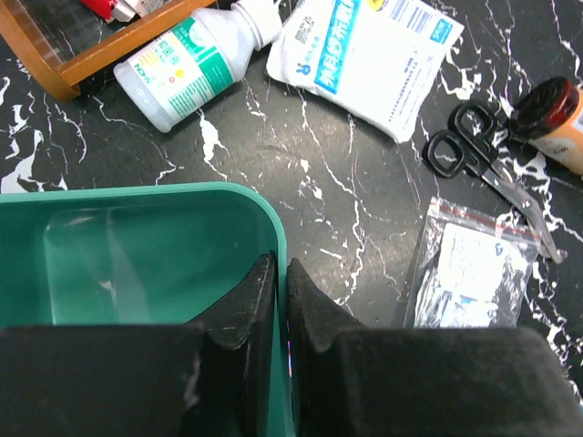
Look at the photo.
From where the picture was taken, the surface at (240, 37) is about twenty centimetres away.
The depth at the surface at (265, 147) is twenty-five centimetres.
The distance from the camera to the surface at (347, 21) comes out to twenty-three centimetres.
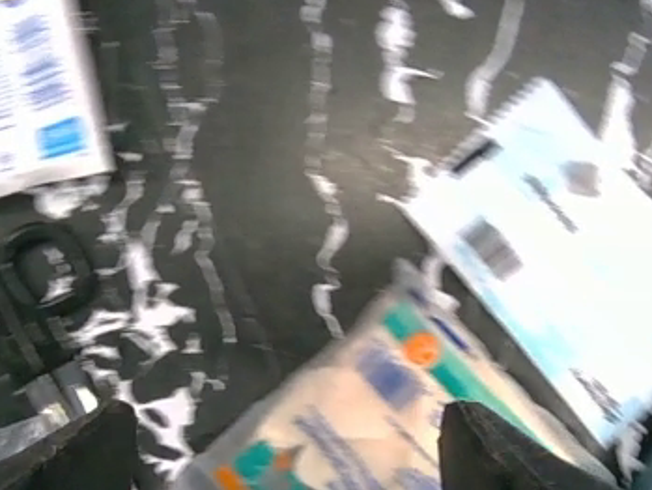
From where the picture was taken, the surface at (221, 322) is about twenty-five centimetres away.
The depth at the surface at (337, 152) is twenty-four centimetres.
The distance from the camera to the surface at (370, 296) comes out to twenty-four centimetres.
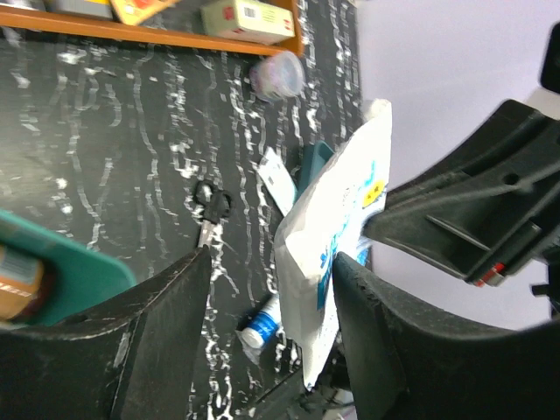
From where the picture was taken, the surface at (24, 72) is about twenty-seven centimetres away.
The depth at the surface at (37, 267) is twenty-three centimetres.
The distance from the camera to the surface at (181, 300) comes out to ten centimetres.
